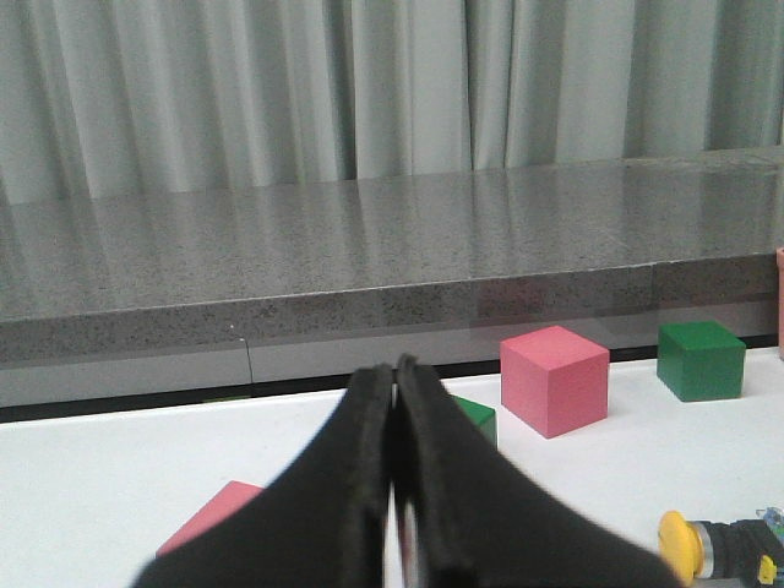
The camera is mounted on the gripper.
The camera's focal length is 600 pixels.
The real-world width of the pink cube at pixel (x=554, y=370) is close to 8.2 cm.
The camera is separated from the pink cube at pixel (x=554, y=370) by 44.7 cm.
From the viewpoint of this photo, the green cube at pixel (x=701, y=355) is 48.5 cm away.
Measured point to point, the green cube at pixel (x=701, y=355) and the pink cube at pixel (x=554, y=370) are 13.3 cm apart.
